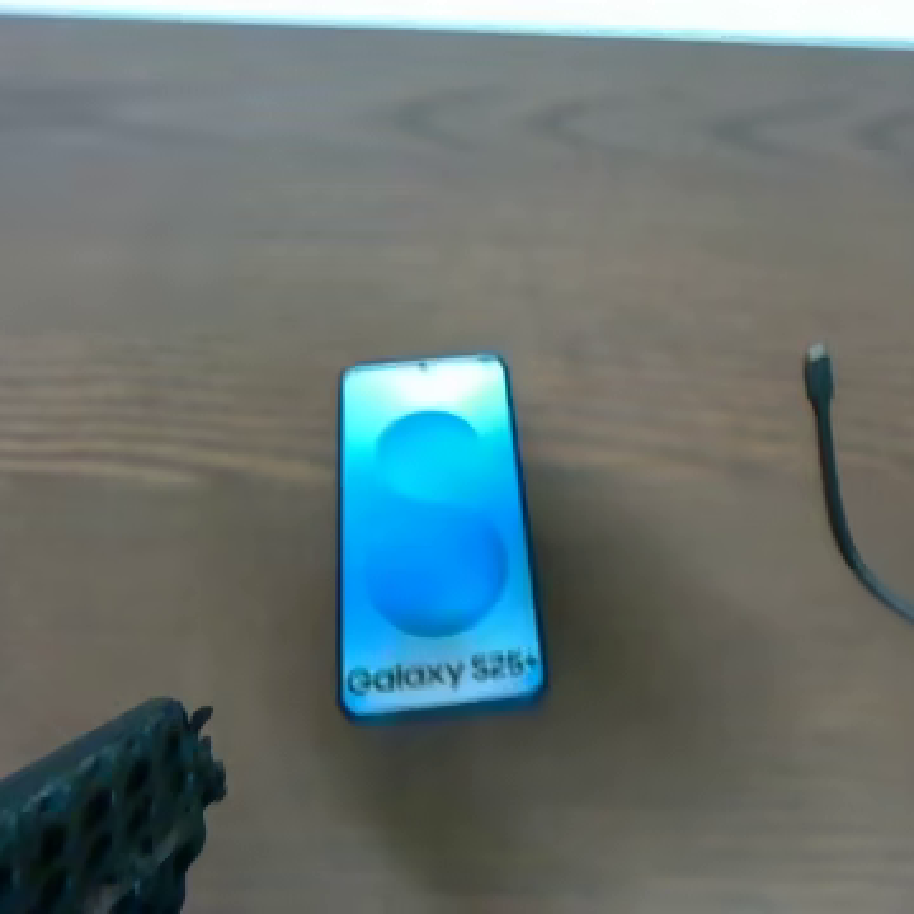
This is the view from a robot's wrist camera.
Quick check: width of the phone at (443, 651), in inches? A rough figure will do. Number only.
3
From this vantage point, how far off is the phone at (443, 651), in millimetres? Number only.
299
